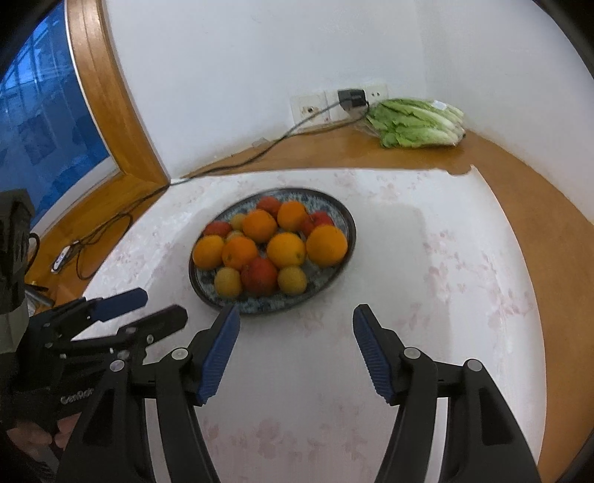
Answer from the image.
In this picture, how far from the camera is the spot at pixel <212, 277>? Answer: Around 220 mm.
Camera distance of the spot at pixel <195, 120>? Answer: It's 409 mm away.
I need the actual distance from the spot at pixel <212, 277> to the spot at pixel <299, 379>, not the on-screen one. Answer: Estimated: 131 mm.
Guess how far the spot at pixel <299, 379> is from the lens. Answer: Estimated at 146 mm.
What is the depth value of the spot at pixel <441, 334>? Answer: Somewhere near 139 mm.
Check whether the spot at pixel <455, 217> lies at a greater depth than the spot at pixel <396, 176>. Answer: No
